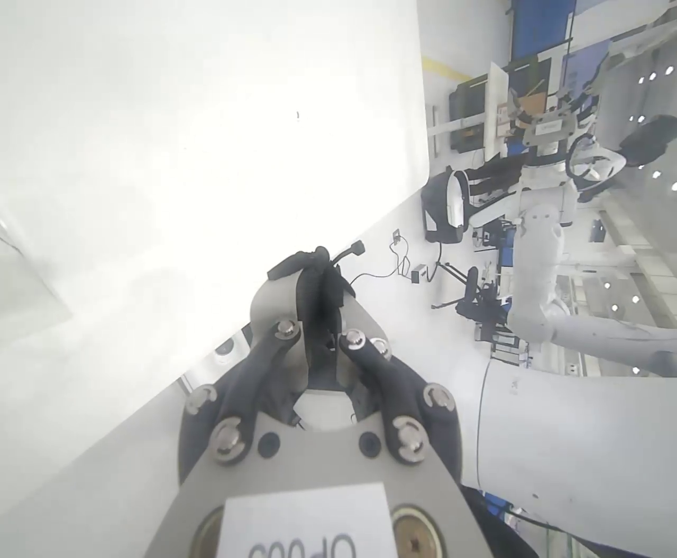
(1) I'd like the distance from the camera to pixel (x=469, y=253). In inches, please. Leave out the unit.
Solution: 167.2
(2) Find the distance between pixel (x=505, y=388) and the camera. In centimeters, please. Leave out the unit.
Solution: 39.2
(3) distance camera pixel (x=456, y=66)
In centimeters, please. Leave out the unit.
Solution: 289.8
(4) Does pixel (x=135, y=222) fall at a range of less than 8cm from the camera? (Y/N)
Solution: N
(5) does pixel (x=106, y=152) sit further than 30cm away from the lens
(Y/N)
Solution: N
